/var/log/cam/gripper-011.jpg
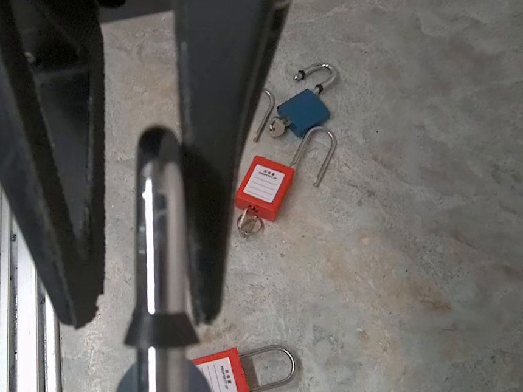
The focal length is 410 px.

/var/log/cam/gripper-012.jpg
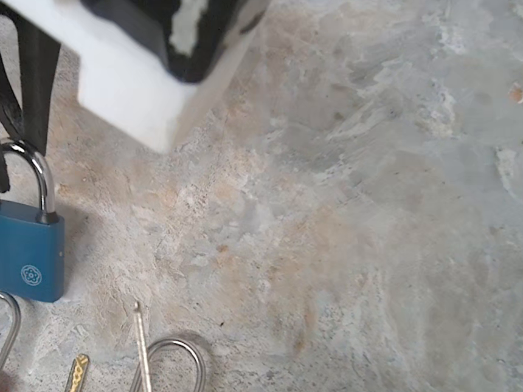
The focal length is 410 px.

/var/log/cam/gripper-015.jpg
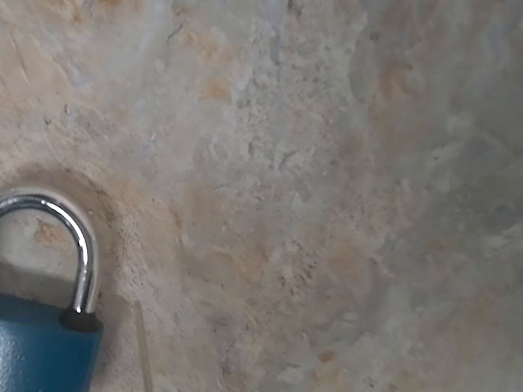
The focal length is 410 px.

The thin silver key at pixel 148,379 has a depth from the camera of 11.5 centimeters.
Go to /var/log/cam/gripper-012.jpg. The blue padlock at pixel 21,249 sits 17.0 centimeters from the camera.
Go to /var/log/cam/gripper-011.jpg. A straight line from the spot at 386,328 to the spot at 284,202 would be 13.1 centimeters long.
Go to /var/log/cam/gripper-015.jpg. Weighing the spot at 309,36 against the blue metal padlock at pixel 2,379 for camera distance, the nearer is the blue metal padlock at pixel 2,379.
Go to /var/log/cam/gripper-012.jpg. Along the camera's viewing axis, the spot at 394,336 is 19.8 centimeters out.
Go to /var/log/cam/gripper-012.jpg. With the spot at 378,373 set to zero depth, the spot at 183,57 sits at -11.5 centimeters.
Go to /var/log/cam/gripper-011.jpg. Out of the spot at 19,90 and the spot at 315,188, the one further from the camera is the spot at 315,188.
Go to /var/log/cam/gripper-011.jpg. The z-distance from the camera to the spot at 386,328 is 35.5 centimeters.
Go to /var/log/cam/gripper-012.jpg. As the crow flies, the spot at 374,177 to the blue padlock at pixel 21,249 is 17.8 centimeters.
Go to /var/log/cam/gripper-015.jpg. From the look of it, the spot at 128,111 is 10.8 centimeters from the camera.
